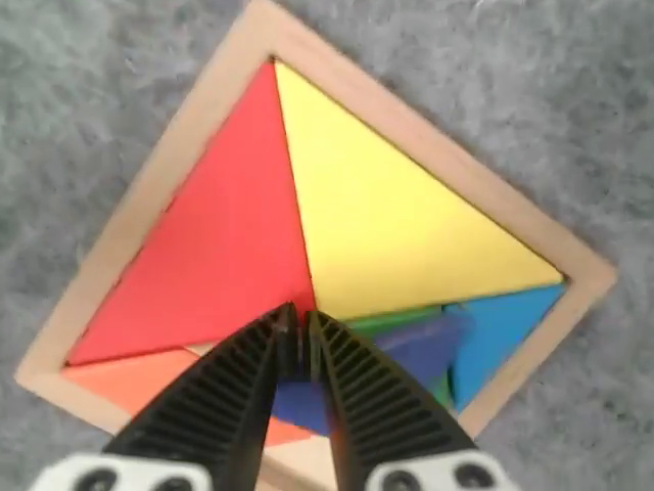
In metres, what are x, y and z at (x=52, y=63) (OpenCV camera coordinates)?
(-0.072, -0.047, 0.124)

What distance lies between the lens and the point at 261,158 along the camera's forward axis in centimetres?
12.4

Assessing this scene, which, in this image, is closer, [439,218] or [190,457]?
[190,457]

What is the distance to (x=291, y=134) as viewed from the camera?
12.3 cm

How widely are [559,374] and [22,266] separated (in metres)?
0.17

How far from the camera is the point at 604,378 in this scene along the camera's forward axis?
151mm

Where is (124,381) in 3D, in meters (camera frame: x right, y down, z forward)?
(-0.058, 0.042, 0.138)

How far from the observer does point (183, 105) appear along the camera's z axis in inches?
4.76

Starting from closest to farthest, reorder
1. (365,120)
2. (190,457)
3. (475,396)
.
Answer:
(190,457) < (365,120) < (475,396)

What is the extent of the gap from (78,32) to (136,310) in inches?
3.01

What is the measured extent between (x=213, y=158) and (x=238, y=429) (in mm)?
70

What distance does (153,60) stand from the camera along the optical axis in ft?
0.41

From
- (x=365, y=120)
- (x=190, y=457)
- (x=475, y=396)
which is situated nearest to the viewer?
(x=190, y=457)

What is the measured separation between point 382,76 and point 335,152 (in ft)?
0.08

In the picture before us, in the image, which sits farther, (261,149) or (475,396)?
(475,396)

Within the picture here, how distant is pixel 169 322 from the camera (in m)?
0.13

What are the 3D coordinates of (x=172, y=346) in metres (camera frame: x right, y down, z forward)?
(-0.044, 0.031, 0.136)

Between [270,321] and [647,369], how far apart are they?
0.412ft

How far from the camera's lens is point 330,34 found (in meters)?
0.12

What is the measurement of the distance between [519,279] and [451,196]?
0.03m

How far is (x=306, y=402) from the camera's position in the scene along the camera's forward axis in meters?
0.13

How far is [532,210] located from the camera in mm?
130
